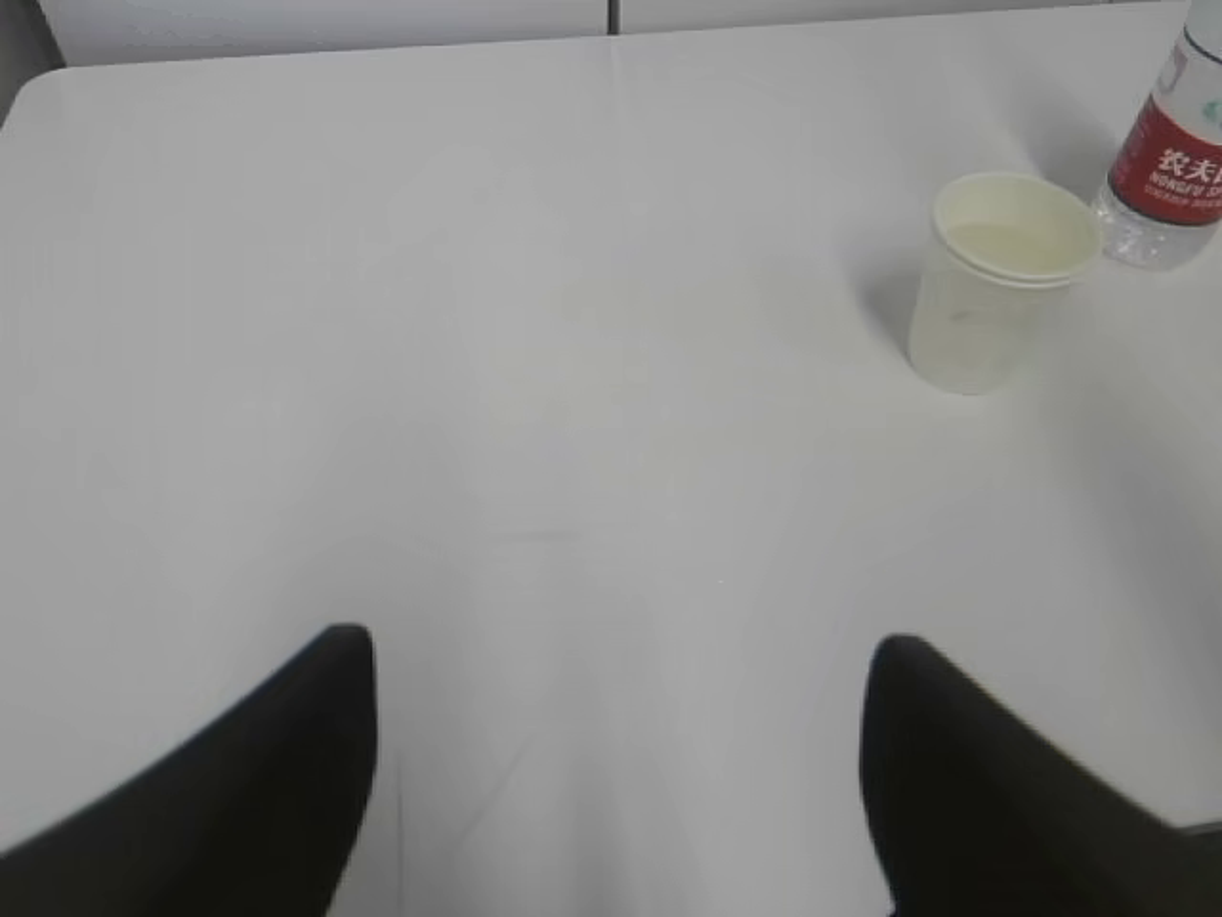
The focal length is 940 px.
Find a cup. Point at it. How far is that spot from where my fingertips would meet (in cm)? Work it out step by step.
Where the fingertips would meet: pixel (628, 674), depth ≈ 12.0 cm
Cup: pixel (993, 277), depth ≈ 39.6 cm
Ahead = object depth − fingertip depth = 39.6 − 12.0 = 27.6 cm
Right of the fingertips ≈ 15.8 cm
Down from the fingertips ≈ -9.4 cm
Total distance = √(ahead² + right² + down²) = √(27.6² + 15.8² + (-9.4)²) = 33.2 cm
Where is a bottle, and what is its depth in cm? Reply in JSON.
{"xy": [1169, 161], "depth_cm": 46.1}
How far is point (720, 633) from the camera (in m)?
0.375
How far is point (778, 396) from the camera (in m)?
0.456
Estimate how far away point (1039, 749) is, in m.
0.091
